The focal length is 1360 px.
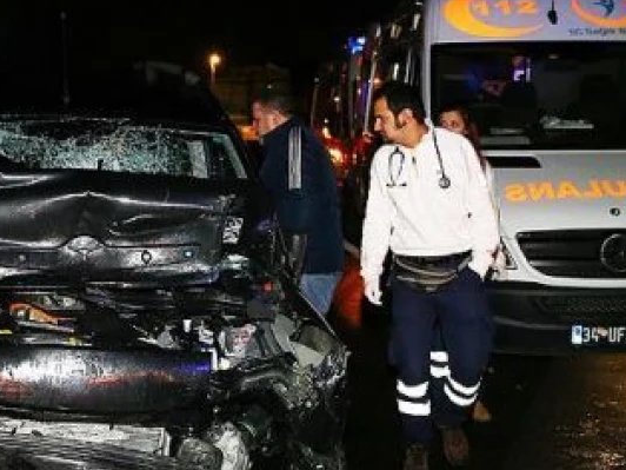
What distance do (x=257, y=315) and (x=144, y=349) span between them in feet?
1.64

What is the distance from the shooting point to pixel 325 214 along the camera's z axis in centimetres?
708

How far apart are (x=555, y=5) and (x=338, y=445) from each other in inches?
203

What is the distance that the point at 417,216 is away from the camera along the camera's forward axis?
6275 mm

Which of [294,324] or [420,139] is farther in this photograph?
[420,139]

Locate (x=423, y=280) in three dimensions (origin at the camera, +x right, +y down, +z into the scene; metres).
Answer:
(0.50, 0.21, 6.29)

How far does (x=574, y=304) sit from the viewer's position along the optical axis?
302 inches

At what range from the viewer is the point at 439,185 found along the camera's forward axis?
246 inches

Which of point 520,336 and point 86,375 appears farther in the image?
point 520,336

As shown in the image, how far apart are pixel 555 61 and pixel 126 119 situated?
4.30 m

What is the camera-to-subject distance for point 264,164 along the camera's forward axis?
717 cm

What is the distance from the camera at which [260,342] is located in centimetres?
470

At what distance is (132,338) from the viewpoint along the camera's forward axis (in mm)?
4617

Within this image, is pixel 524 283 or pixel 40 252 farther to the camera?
pixel 524 283

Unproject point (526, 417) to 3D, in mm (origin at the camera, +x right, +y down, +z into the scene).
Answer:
(1184, 1014, 7672)

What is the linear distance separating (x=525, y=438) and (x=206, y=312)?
9.54ft

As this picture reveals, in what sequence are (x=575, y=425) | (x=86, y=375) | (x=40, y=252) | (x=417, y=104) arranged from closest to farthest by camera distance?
(x=86, y=375)
(x=40, y=252)
(x=417, y=104)
(x=575, y=425)

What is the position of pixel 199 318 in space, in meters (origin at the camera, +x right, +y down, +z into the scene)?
(-0.40, 0.29, 4.79)

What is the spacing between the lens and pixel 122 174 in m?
5.13

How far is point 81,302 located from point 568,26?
5297mm

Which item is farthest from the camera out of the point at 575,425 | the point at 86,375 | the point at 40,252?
the point at 575,425

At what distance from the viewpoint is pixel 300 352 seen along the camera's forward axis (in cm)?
479

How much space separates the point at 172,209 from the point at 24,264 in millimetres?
591
